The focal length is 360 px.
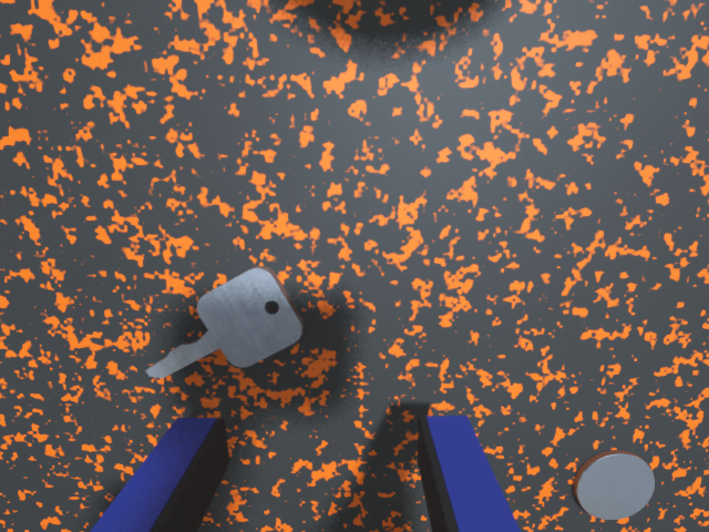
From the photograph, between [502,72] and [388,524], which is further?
[388,524]

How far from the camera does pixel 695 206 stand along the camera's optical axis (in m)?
0.10

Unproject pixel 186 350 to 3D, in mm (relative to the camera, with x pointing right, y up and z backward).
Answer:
(-48, -24, -104)

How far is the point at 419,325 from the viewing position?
105 mm

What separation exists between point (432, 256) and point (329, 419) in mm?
59

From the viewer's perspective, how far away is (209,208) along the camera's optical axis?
100mm

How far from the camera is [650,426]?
111mm

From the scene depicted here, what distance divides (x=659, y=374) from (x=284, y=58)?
13.9 cm

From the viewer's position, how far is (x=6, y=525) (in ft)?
0.40

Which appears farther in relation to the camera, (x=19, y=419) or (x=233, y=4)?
(x=19, y=419)

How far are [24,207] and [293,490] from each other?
0.377 ft

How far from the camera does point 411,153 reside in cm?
9.6

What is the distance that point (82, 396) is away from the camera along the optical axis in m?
0.11

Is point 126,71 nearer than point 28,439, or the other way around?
point 126,71

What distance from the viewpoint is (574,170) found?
0.10 meters

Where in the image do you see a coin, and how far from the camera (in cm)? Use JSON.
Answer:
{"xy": [614, 484], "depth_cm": 11.3}

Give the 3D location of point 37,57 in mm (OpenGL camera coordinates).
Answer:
(-81, 53, -93)

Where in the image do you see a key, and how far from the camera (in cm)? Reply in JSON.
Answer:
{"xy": [239, 323], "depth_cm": 10.2}
